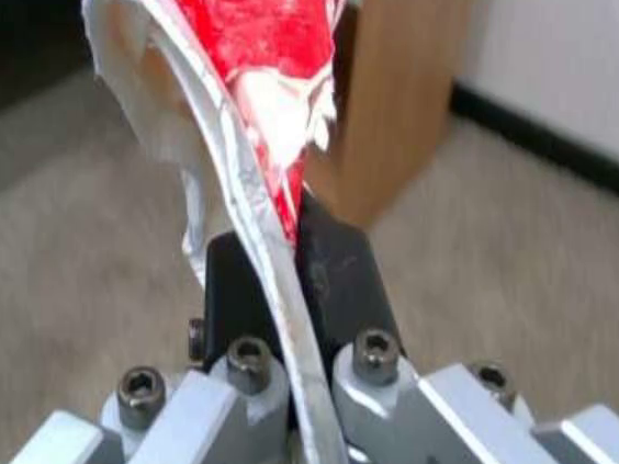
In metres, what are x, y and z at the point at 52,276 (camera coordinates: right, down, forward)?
(-0.354, 0.047, 0.690)

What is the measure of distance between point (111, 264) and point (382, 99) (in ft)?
1.327

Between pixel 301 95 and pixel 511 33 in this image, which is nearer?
pixel 301 95

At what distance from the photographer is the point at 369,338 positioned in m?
0.099

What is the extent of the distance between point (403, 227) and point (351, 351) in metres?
0.744

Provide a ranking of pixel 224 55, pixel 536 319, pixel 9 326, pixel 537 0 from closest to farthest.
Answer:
pixel 224 55 < pixel 9 326 < pixel 536 319 < pixel 537 0

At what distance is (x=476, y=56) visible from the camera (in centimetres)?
96.6

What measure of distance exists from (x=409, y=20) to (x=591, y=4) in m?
0.308

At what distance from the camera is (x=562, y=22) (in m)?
0.864

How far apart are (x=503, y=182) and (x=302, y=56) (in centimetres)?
86.3

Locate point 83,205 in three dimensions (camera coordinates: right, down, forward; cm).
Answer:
(-34.9, -3.0, 78.5)

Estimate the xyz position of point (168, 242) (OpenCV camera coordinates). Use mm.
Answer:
(-206, 12, 756)

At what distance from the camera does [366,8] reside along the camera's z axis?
0.604 metres

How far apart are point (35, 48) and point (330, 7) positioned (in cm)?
115.0

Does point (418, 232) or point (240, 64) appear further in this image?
point (418, 232)

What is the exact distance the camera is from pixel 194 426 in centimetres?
7.5

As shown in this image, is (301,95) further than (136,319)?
No

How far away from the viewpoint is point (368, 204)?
79.5cm

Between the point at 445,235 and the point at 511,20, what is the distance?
294mm

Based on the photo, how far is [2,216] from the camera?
75.0cm

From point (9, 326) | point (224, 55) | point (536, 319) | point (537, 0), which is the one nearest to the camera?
point (224, 55)

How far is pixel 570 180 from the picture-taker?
93.9 centimetres

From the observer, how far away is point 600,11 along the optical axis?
32.71 inches
